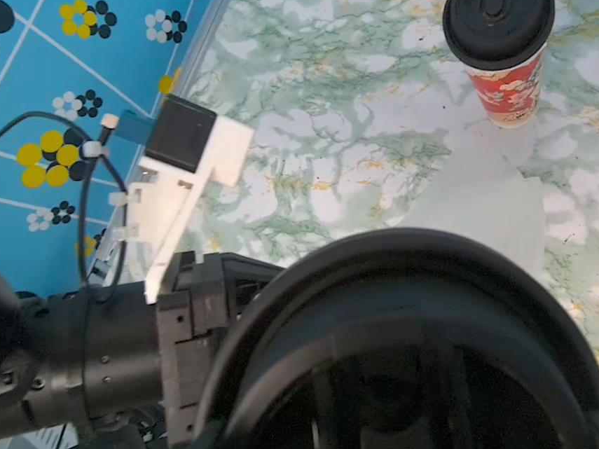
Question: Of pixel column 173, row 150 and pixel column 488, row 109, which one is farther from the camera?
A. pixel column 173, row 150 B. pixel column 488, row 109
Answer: B

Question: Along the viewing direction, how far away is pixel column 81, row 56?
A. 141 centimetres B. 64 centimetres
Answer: B

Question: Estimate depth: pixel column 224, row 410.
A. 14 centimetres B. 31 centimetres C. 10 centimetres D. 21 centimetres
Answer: C

